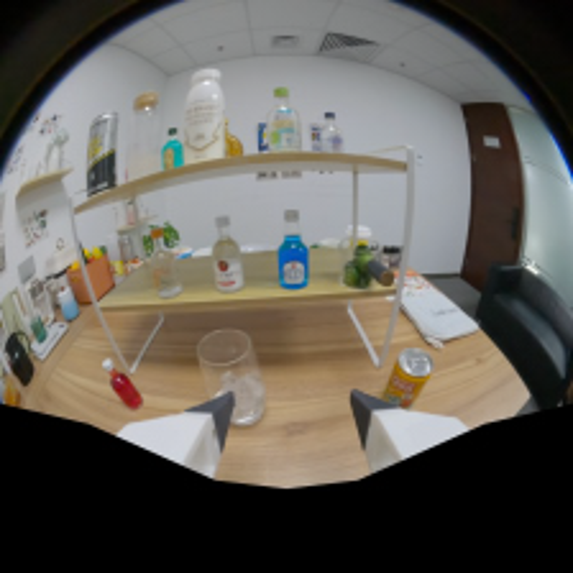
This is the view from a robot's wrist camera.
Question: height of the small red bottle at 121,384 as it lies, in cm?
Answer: roughly 9.7 centimetres

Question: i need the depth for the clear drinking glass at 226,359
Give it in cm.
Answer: roughly 27.6 centimetres

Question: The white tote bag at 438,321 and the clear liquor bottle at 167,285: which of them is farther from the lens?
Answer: the white tote bag

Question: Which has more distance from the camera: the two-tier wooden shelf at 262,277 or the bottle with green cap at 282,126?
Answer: the two-tier wooden shelf

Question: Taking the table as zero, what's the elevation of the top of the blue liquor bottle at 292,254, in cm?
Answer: roughly 25.1 centimetres

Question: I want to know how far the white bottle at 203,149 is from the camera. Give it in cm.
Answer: roughly 20.4 centimetres

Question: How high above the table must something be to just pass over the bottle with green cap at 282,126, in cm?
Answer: roughly 40.9 centimetres

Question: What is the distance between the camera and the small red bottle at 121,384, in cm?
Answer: roughly 24.7 centimetres

